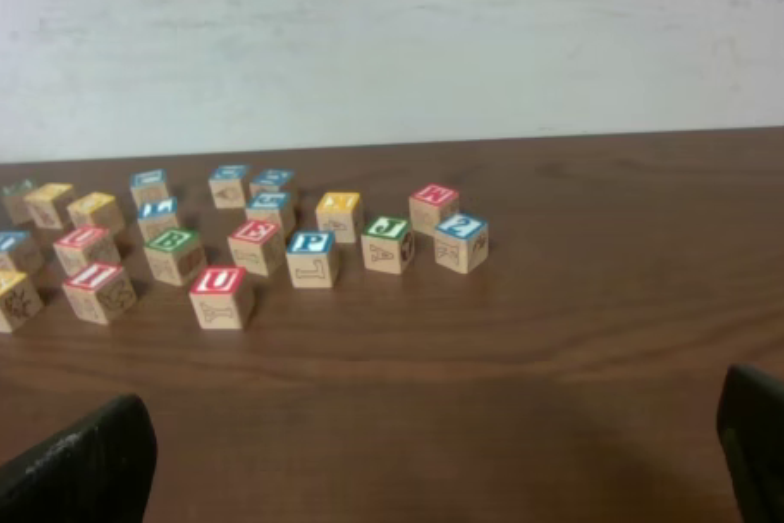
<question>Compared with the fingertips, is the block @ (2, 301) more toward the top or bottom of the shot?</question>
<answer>Top.</answer>
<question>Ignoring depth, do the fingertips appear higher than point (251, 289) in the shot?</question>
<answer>No.</answer>
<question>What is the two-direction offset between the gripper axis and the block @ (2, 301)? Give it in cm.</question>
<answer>Left: 28.4cm and down: 13.0cm.</answer>
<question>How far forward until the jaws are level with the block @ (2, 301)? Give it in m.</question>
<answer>~0.246m.</answer>
